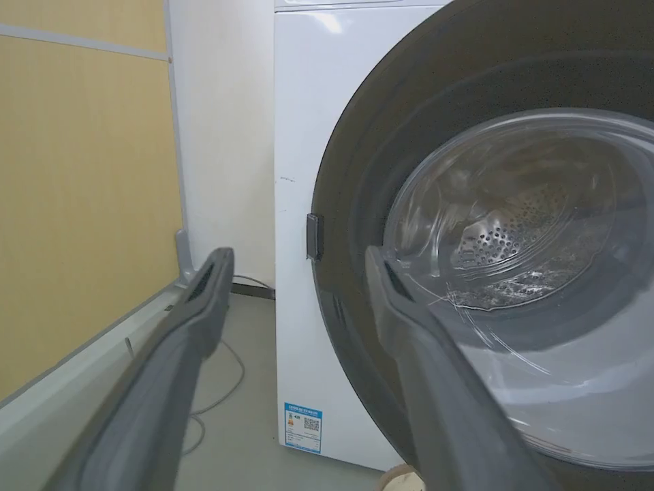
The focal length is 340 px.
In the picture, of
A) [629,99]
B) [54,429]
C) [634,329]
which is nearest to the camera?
[629,99]

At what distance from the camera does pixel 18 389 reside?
66.2 centimetres

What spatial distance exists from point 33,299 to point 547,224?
95.3 centimetres

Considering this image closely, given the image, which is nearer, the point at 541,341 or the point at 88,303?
the point at 541,341

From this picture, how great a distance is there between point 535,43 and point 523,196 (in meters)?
0.18

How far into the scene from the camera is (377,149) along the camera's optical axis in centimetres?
37.9

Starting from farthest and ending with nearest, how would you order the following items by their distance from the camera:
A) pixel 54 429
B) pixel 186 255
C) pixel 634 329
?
pixel 186 255 → pixel 54 429 → pixel 634 329

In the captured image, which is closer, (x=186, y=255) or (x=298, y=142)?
(x=298, y=142)

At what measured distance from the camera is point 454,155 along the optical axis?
0.40 m

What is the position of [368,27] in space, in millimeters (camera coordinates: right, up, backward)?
(45, 238, -357)

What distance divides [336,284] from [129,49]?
835mm

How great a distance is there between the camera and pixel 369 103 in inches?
14.03

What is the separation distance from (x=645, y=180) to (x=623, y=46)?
6.20 inches

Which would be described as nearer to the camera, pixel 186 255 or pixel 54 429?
pixel 54 429

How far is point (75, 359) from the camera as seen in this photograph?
0.80 meters

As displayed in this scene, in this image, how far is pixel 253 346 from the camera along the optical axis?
94.7cm

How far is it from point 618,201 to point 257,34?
0.88m

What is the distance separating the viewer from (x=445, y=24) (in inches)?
12.51

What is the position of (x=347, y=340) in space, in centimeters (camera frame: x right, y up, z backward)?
(2.8, -13.4, -47.6)

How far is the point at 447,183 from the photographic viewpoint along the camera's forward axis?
431 millimetres

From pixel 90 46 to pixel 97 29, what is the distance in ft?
0.16

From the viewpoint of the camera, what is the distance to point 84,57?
69.0 cm

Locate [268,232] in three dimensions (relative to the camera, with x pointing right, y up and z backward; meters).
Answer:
(-0.195, 0.041, -1.079)
